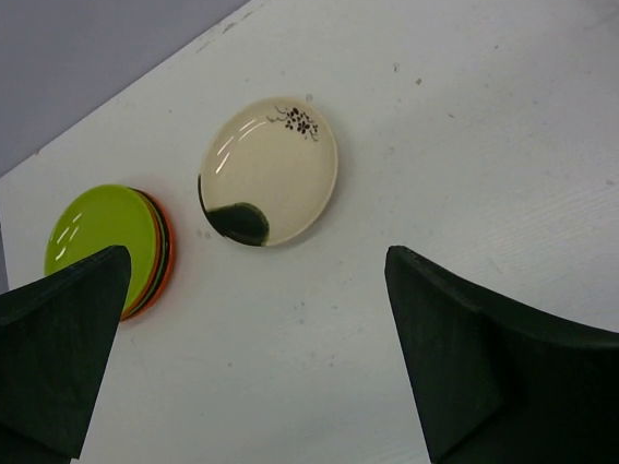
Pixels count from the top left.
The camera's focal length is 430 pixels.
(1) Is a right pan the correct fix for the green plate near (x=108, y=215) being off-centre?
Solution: No
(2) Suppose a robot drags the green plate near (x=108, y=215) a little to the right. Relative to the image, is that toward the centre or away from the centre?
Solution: Toward the centre
